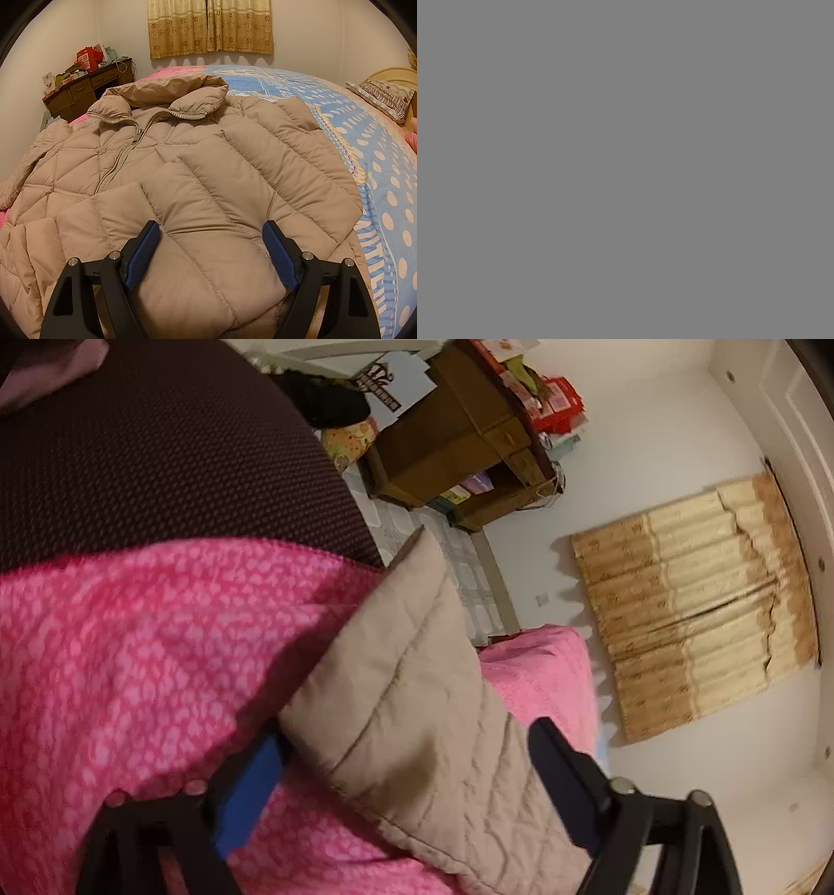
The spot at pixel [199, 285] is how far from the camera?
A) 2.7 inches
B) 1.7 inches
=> A
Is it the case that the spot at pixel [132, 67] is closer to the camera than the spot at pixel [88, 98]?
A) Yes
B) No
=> B
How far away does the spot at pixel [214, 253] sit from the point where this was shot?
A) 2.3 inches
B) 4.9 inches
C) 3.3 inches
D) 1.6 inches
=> C
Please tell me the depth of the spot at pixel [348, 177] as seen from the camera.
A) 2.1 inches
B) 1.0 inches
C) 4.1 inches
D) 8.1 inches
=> C
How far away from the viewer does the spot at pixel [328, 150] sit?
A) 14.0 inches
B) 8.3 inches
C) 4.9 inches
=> C
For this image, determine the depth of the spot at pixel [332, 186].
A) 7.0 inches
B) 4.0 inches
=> B
